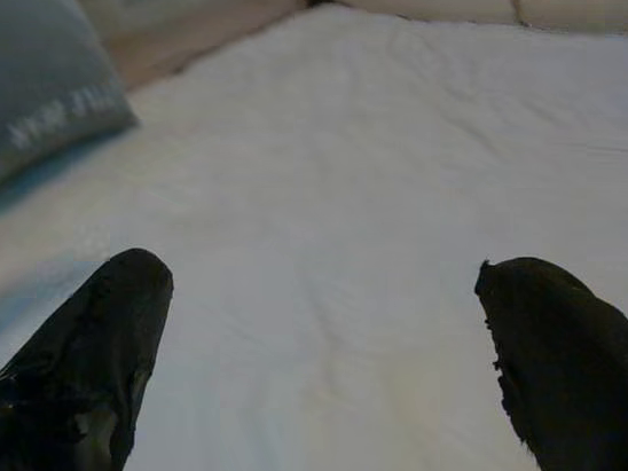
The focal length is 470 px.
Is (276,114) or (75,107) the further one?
(276,114)

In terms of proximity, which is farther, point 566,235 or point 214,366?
point 566,235

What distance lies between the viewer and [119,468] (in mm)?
69

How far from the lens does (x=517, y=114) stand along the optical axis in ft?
1.979

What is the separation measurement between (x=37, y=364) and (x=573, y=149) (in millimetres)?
586

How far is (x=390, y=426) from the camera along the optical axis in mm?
270

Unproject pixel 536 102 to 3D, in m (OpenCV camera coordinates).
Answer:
(0.296, -0.177, 0.632)

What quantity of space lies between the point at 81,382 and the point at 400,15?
104.3cm

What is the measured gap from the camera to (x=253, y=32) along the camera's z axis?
2.788 ft

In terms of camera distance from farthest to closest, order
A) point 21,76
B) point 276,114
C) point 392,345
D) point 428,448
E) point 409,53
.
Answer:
point 409,53
point 276,114
point 21,76
point 392,345
point 428,448

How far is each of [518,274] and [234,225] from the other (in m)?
0.336

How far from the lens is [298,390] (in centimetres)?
28.7

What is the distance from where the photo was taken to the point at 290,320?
32.8cm

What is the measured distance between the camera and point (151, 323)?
0.089m

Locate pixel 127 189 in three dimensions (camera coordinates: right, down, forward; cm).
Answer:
(-18.3, -4.5, 44.7)

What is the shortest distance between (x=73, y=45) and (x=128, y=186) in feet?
0.474

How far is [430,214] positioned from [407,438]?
220 millimetres

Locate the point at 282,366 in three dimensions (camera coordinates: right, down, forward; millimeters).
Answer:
(-21, 84, 299)

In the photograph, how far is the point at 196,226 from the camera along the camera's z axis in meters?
0.405

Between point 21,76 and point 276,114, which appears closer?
point 21,76

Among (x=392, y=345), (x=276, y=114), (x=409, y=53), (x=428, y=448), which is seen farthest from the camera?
(x=409, y=53)

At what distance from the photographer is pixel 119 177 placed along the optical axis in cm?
46.5

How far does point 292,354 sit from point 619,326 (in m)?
0.250
